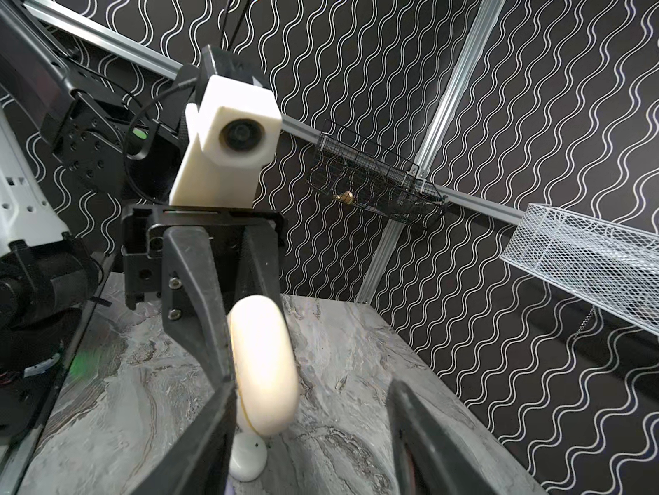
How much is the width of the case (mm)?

25 mm wide.

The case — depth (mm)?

I'd estimate 113 mm.

